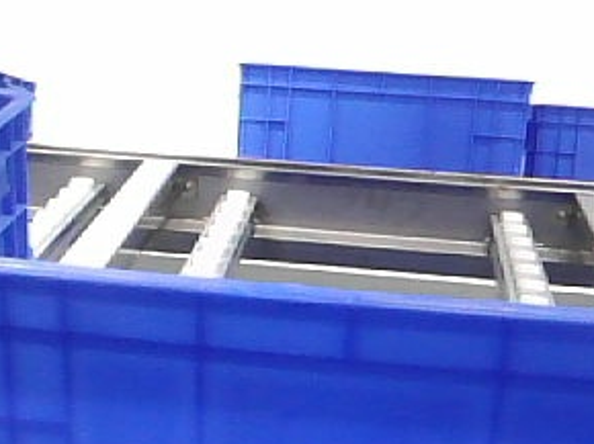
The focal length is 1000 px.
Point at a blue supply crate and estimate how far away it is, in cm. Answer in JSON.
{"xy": [300, 113], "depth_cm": 128.3}
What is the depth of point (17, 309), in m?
0.456
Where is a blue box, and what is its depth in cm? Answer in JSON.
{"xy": [582, 144], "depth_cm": 147.1}
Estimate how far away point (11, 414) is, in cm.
47.8
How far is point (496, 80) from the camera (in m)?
1.249
